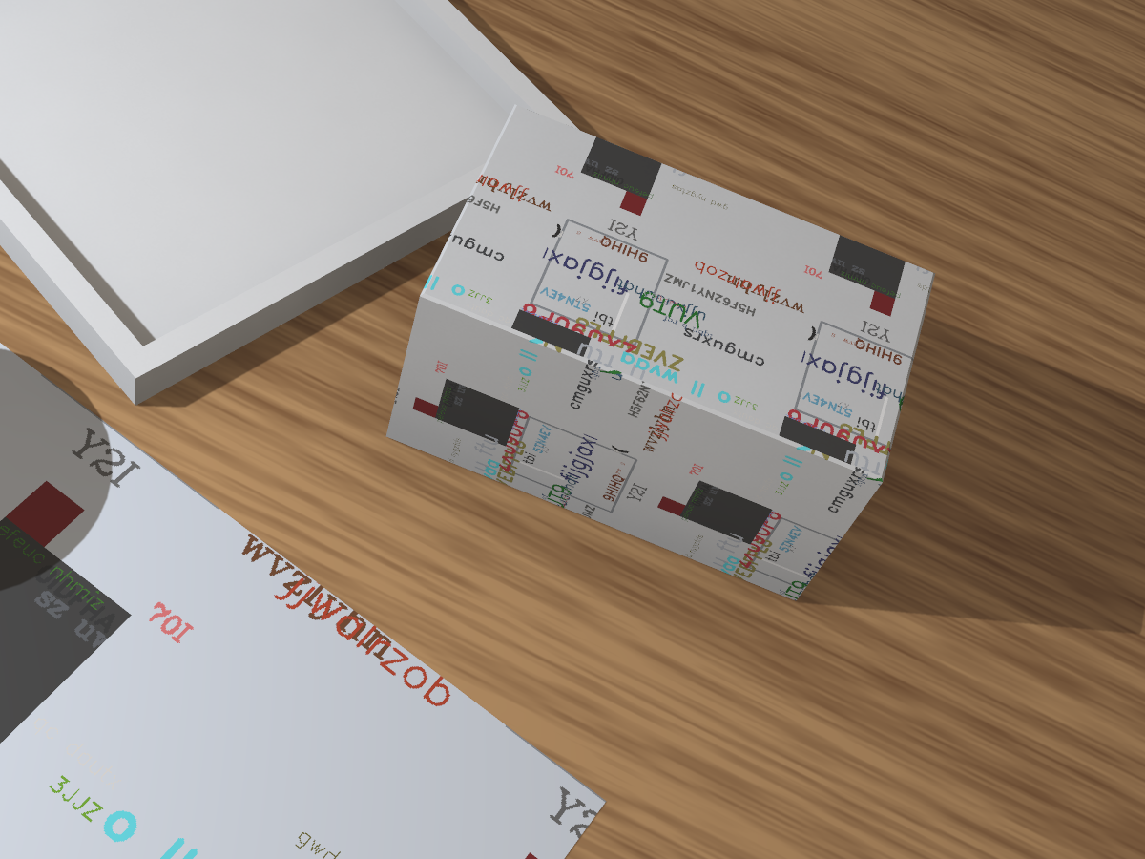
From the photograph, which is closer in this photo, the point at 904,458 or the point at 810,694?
the point at 810,694

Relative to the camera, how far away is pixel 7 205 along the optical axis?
478 millimetres

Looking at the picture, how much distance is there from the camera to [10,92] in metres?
0.514

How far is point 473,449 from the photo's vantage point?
47.1cm

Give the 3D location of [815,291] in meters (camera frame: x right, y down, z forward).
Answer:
(0.066, -0.037, 0.454)

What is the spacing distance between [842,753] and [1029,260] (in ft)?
0.671

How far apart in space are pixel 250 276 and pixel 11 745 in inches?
6.13

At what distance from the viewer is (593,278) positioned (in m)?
0.439

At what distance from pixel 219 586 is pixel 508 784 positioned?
0.092m

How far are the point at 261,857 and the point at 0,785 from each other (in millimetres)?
65

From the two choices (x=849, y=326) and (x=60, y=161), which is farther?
(x=60, y=161)

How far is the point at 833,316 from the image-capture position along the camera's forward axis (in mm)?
450

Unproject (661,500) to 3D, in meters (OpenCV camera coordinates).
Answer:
(0.025, 0.020, 0.462)

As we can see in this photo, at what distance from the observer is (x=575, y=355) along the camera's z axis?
42.5 centimetres

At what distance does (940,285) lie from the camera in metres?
0.560

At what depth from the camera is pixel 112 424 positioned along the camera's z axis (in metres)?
0.463

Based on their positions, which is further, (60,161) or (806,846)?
(60,161)
